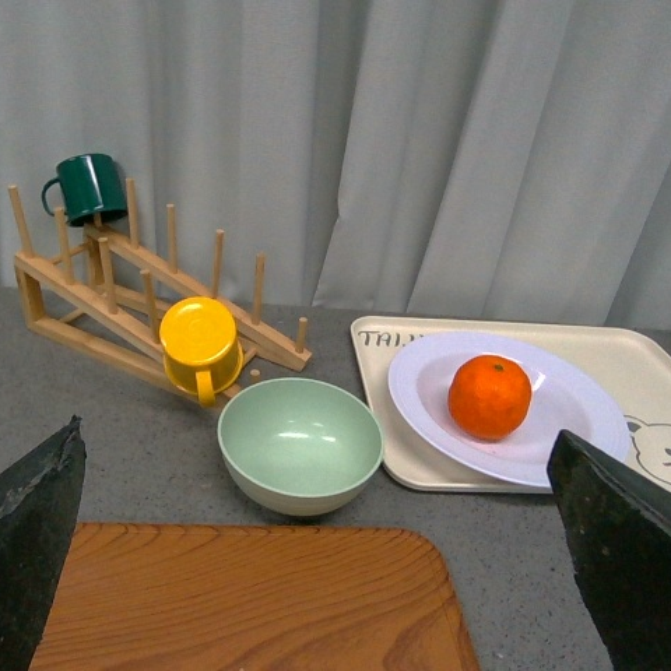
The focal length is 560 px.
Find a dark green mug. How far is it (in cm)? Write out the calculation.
Location: (88, 182)
Edge pixels: (73, 156), (89, 222)
Apparent size = √((89 - 73)² + (222 - 156)²) = 68 px
True size ≈ 7.4 cm
Depth = focal length · true size / apparent size = 560 · 7.4 / 68 = 60.9 cm
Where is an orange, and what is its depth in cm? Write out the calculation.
Location: (489, 394)
Edge pixels: (474, 436), (505, 359)
Apparent size = √((505 - 474)² + (436 - 359)²) = 83 px
True size ≈ 7.9 cm
Depth = focal length · true size / apparent size = 560 · 7.9 / 83 = 53.3 cm
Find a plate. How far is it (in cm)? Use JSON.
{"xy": [571, 401], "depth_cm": 58.9}
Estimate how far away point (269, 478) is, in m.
0.475
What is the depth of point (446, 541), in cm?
43.9
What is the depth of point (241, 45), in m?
0.576
